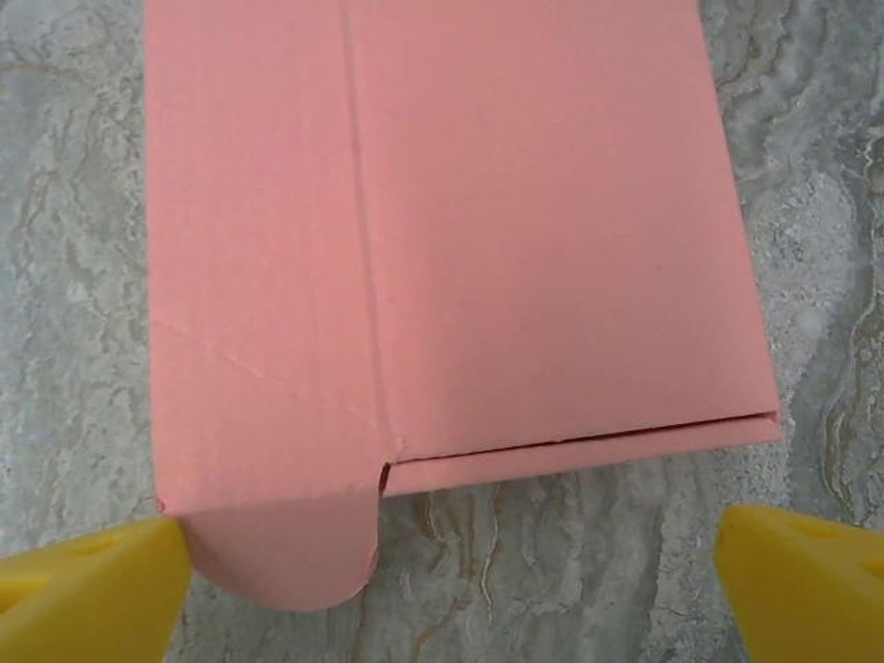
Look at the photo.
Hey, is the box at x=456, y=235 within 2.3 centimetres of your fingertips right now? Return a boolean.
false
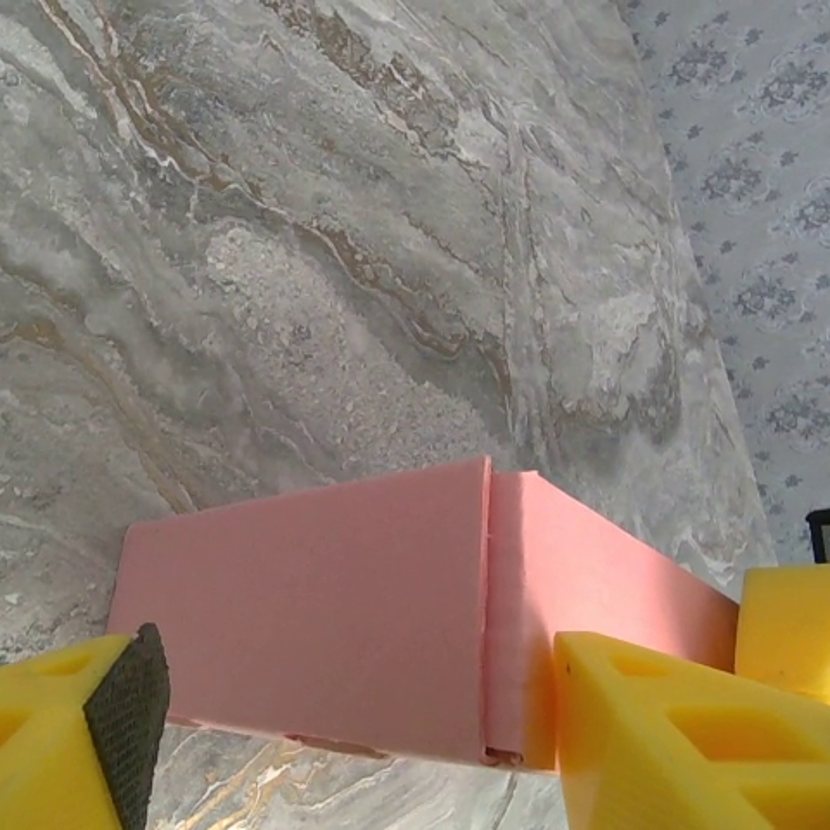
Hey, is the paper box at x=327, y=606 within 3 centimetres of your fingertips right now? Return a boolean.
true
